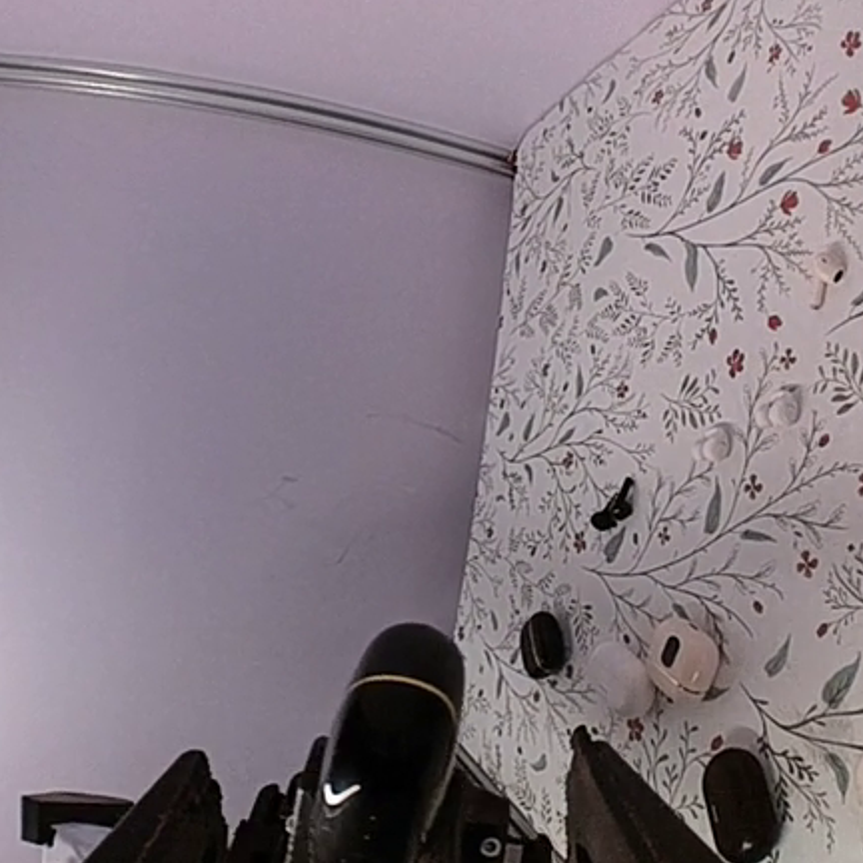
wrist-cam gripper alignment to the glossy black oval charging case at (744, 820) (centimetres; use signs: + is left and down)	-18.3, +21.0
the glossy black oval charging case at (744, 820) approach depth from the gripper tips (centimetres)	10.2
